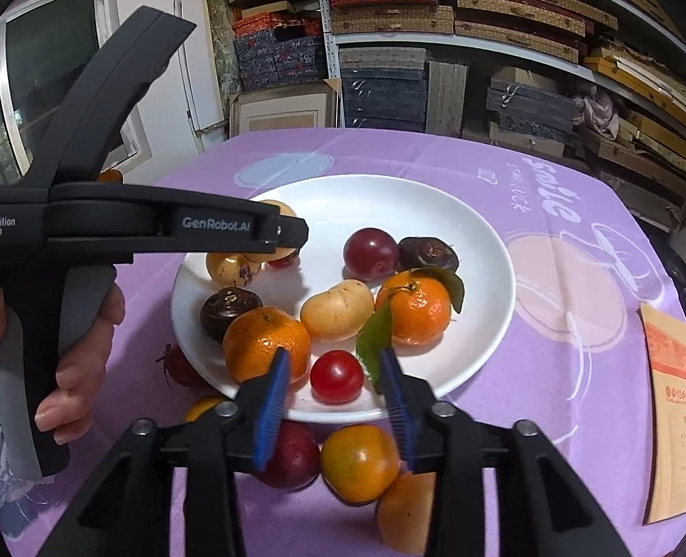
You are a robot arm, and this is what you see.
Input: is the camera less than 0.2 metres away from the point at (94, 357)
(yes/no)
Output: yes
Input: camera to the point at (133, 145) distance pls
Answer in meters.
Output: 1.008 metres
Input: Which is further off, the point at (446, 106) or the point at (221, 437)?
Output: the point at (446, 106)
